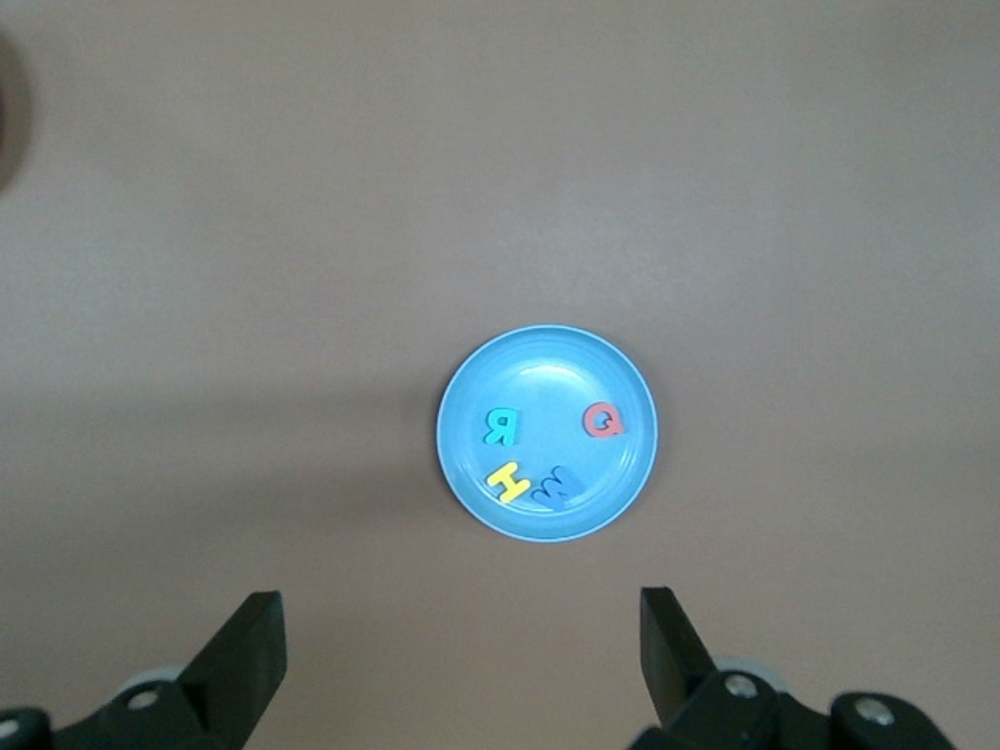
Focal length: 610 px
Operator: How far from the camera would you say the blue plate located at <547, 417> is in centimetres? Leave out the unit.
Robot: 55.8
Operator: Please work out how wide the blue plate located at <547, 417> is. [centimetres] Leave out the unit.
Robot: 19.5
